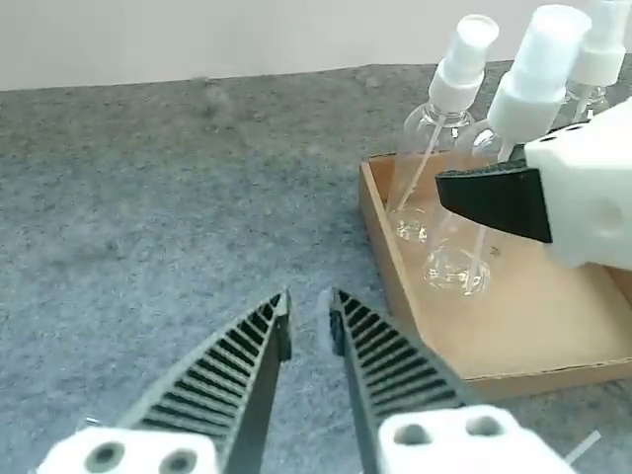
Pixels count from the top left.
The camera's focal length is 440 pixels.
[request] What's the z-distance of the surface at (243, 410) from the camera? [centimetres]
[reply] 8.8
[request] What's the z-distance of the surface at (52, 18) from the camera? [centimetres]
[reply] 36.1
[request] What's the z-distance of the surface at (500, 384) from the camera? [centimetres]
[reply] 20.8
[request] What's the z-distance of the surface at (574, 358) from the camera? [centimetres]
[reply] 24.6
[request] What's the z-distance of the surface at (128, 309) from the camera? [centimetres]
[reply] 26.4
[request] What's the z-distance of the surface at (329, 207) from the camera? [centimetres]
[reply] 31.7
